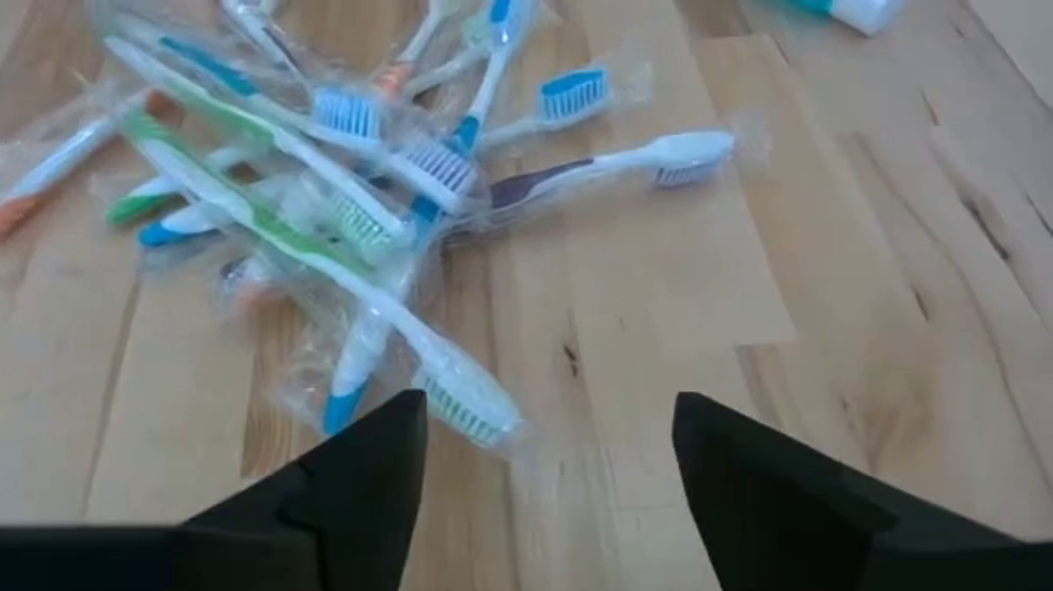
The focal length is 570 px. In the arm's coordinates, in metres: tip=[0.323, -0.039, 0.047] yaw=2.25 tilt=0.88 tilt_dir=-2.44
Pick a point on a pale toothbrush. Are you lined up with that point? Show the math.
Pale toothbrush: at (156, 193)
Spot straight below the gripper: (540, 489)
Error right in the image ≈ -0.137 m
Error up in the image ≈ 0.104 m
Image right, in the arm's axes = (cos(yaw), sin(yaw)) = (cos(2.25), sin(2.25)) = (-0.628, 0.778)
Image up, in the arm's axes = (-sin(yaw), cos(yaw)) = (-0.778, -0.628)
Move = error right * image right + error up * image up = -0.137 * (-0.628, 0.778) + 0.104 * (-0.778, -0.628) = (0.005, -0.172) m
Target = tip + move = (0.323, -0.039) + (0.005, -0.172) = (0.328, -0.211) m
Length of the move = sqrt(0.005^2 + (-0.172)^2) = 0.172 m
Lined up (within 0.02 m)? 0.172 >= 0.02, so no
